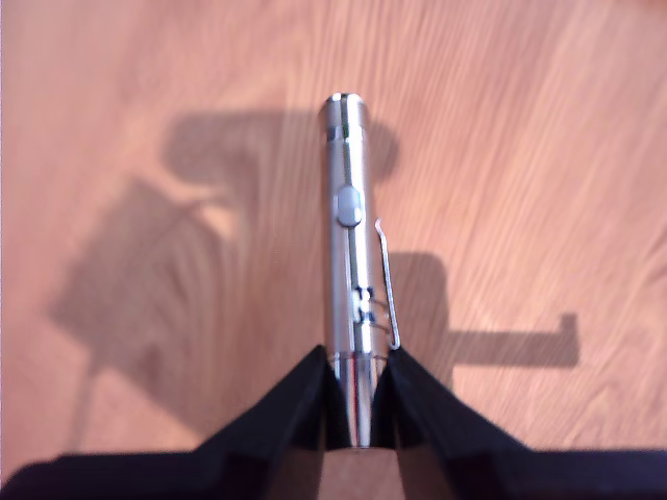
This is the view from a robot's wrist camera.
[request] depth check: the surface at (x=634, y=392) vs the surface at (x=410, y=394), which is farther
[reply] The surface at (x=634, y=392), by depth.
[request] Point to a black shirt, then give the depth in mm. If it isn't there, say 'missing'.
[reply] missing
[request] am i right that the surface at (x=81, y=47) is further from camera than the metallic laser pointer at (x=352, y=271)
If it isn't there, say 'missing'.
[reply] Yes.
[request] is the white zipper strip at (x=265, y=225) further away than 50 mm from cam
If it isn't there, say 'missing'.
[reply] missing
